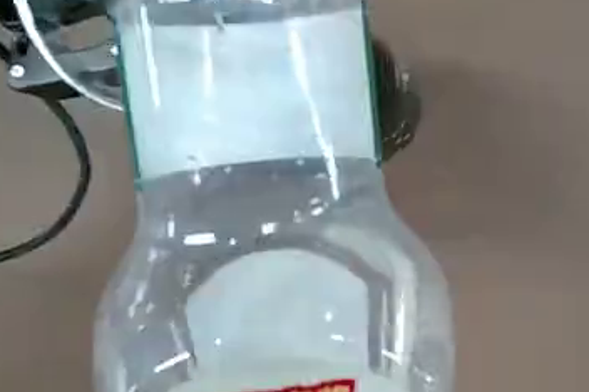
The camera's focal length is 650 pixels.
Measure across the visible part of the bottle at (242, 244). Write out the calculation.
True size ~ 5.0 cm
Opposite edges: (131, 244), (422, 244)
Size in the image = 422 - 131 = 291 px
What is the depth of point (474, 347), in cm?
56.1
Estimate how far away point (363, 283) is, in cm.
10.4
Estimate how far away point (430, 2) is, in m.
0.561
